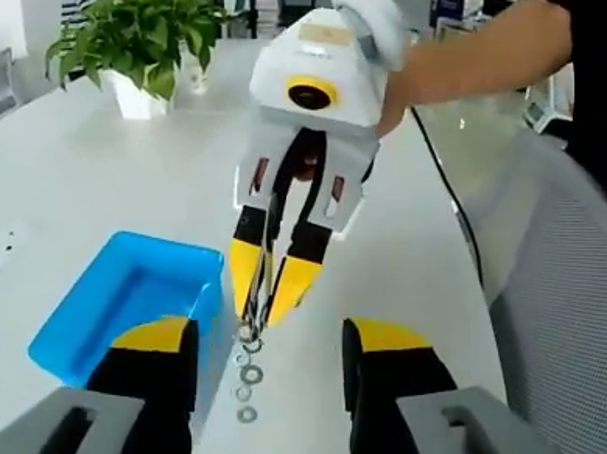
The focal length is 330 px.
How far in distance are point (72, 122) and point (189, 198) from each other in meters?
0.496

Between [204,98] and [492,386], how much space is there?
827mm

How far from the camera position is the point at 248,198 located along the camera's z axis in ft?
0.654

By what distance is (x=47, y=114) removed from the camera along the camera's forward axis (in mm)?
671

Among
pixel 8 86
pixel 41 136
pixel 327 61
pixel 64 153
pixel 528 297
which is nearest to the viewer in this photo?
pixel 327 61

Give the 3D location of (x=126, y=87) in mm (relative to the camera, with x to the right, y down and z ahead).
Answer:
(-384, -295, 594)

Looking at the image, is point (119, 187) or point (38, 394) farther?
point (119, 187)

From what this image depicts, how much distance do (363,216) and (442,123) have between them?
114.38 inches

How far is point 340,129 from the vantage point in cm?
19.5

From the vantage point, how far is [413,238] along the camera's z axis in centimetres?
40.0

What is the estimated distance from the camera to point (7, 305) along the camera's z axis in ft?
0.814

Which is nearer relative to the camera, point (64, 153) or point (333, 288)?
point (333, 288)

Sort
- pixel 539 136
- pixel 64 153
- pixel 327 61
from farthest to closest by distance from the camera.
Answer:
pixel 64 153
pixel 539 136
pixel 327 61

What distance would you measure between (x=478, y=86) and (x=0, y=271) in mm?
575

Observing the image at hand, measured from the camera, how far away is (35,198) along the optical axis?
0.397m

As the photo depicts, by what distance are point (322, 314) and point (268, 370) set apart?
0.255 feet

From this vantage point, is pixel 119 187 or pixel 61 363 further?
pixel 119 187

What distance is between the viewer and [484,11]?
3603 millimetres

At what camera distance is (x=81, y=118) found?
64.7cm

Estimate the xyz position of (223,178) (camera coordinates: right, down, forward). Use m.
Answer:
(-0.120, -0.073, 0.480)

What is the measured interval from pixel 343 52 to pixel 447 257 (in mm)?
308

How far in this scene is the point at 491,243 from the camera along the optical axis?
14.90 inches

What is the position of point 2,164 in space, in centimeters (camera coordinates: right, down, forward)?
(-62.4, -10.1, 46.2)
